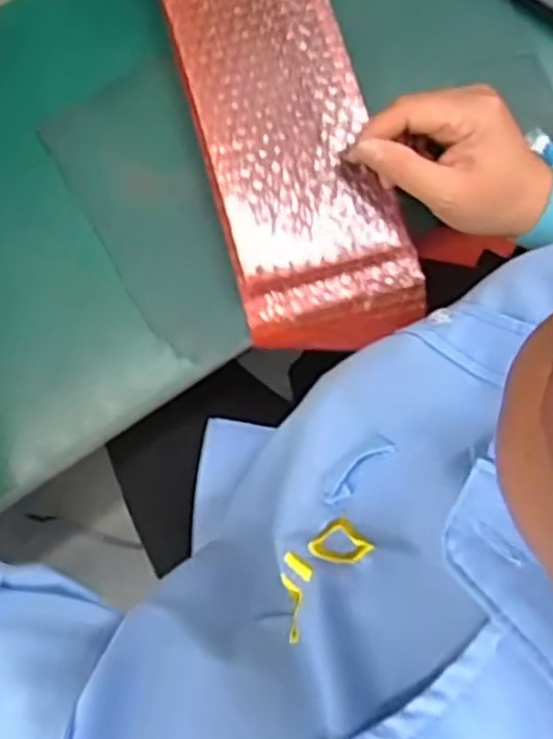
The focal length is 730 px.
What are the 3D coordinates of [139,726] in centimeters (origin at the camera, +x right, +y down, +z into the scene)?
(-3.9, 9.6, 22.1)

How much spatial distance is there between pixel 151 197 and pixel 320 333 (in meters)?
0.143

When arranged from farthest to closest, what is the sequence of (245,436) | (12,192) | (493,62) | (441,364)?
1. (245,436)
2. (493,62)
3. (12,192)
4. (441,364)

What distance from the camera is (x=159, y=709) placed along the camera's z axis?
0.226 m

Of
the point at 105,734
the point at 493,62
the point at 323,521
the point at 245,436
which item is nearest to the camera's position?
the point at 105,734

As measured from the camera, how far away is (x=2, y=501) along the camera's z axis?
1.460ft

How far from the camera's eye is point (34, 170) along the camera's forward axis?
1.483ft

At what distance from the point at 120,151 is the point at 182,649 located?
32.8 centimetres

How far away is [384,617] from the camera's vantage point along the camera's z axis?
9.49 inches

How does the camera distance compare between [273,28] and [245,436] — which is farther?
[245,436]

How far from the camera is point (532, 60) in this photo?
0.500m

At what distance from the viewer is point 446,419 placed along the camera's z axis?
29.9 centimetres

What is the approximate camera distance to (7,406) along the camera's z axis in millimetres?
459

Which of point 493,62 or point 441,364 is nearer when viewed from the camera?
point 441,364

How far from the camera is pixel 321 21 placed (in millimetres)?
459

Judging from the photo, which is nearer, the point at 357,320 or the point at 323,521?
the point at 323,521

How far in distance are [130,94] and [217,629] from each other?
351 millimetres

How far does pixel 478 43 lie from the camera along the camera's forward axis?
1.643ft

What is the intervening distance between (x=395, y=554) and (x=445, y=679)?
5.8cm

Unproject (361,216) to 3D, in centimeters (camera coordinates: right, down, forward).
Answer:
(5.2, -9.7, 45.4)

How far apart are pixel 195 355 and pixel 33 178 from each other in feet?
0.517

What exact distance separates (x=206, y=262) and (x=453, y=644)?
309 millimetres

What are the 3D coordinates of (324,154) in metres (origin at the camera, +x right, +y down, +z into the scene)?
(0.031, -0.137, 0.455)
